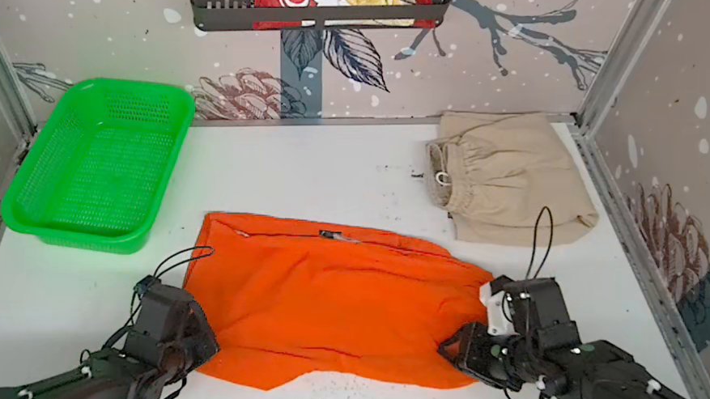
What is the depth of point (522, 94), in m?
1.231
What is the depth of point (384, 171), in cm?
115.3
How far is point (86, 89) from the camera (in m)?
1.178
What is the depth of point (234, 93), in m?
1.229
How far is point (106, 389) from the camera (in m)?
0.595
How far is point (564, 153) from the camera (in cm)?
115.0
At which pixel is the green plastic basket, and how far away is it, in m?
(99, 175), 1.150 m
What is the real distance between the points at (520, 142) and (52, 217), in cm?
91.1
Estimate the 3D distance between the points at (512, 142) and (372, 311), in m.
0.481
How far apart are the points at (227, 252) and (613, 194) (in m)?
0.776
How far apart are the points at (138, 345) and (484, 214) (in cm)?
65.2
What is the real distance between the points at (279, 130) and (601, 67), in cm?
65.5
